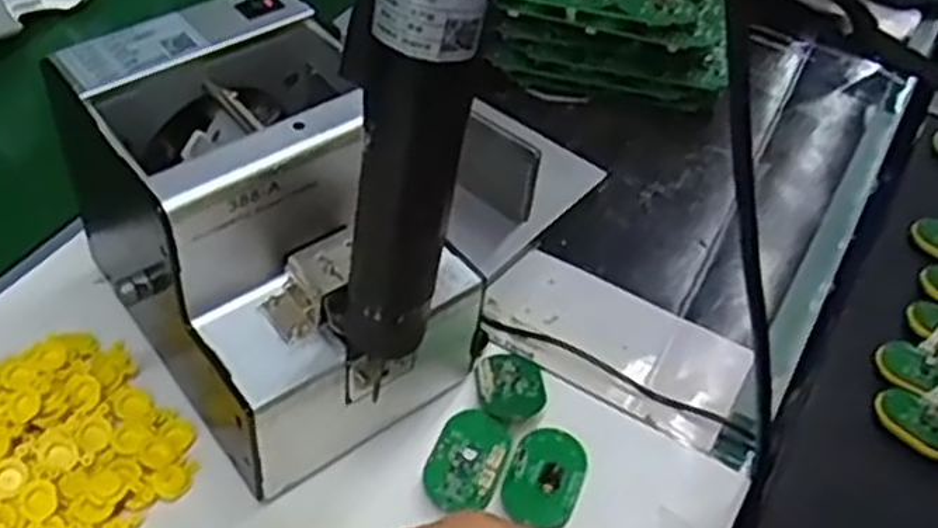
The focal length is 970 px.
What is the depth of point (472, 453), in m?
0.451
